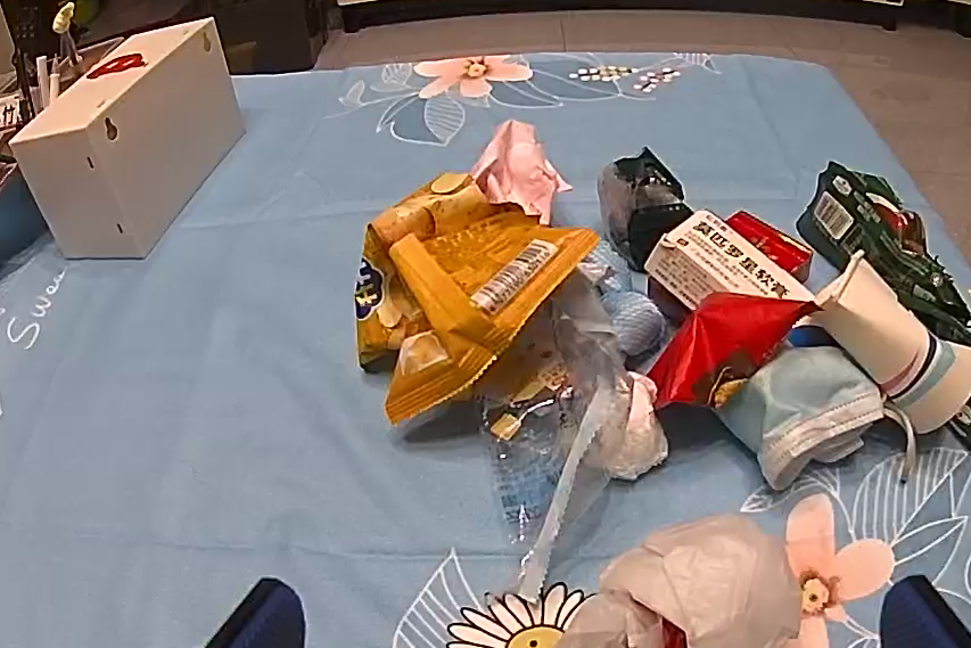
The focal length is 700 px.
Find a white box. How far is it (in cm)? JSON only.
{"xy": [130, 157], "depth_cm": 40.2}
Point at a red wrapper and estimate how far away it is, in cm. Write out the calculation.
Pixel: (722, 339)
Edges: (657, 408), (767, 297)
Size in the image = √((767 - 657)² + (408 - 297)²) = 156 px
Real size ≈ 6.9 cm
Distance from the camera = focal length · real size / size in the image = 700 · 6.9 / 156 = 31.0 cm
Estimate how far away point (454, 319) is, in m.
0.294
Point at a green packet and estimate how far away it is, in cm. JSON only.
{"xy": [893, 248], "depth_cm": 37.3}
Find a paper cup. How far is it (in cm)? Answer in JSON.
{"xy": [904, 339], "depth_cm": 29.2}
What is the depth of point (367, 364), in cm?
37.0
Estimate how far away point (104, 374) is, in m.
0.364
